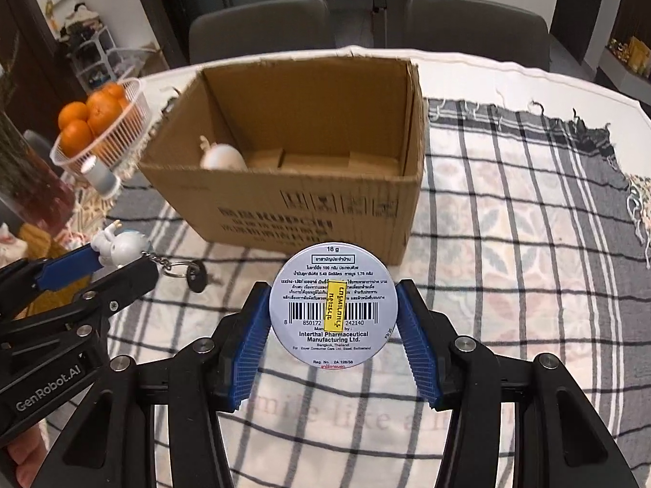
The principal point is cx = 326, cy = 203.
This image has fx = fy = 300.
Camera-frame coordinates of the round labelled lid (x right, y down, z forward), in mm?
(0, 32, 106)
